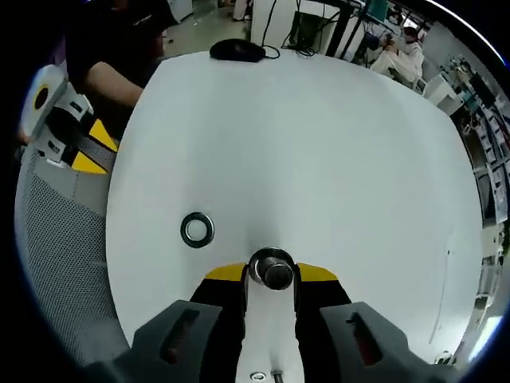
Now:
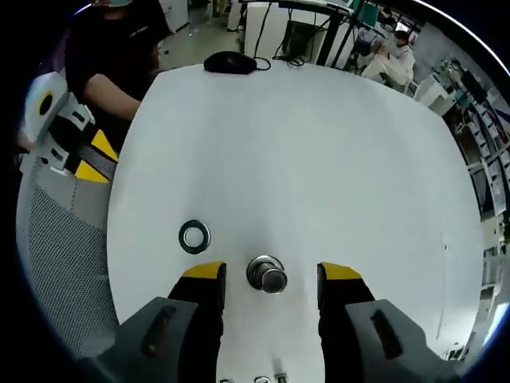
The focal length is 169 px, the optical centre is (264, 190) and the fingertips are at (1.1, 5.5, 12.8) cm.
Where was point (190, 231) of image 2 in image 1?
[192, 224]
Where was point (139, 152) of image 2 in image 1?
[141, 141]
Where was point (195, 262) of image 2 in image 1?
[197, 256]
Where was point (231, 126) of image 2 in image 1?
[238, 114]
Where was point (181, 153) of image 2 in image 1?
[184, 141]
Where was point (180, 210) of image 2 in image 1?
[182, 201]
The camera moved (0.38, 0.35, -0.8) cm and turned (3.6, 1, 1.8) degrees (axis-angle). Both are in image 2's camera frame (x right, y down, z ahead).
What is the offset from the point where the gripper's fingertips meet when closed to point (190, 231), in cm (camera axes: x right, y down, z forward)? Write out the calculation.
In image 1: (192, 224)
Lens distortion: small
With the camera's turn undone = (192, 224) rotated by (-3.6, -1, -1.8) degrees = (189, 238)
Parallax in y = 238 - 231 = 7 px, too small to triangulate
Depth by eye ≈ 16.7 cm
Right of the camera ≈ -8.0 cm
Down from the camera ≈ 4.4 cm
From the fingertips = (right, down, depth) - fingertips = (-8.0, 4.4, 16.7) - (1.1, 5.5, 12.8) = (-9.1, -1.1, 3.9) cm
Between the fingers? no
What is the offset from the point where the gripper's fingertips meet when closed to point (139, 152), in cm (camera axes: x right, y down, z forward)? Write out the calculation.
In image 1: (141, 141)
Lens distortion: too large to triangulate
Depth by eye ≈ 19.5 cm
Right of the camera ≈ -18.3 cm
Down from the camera ≈ -5.6 cm
From the fingertips = (right, down, depth) - fingertips = (-18.3, -5.6, 19.5) - (1.1, 5.5, 12.8) = (-19.4, -11.1, 6.7) cm
Between the fingers? no
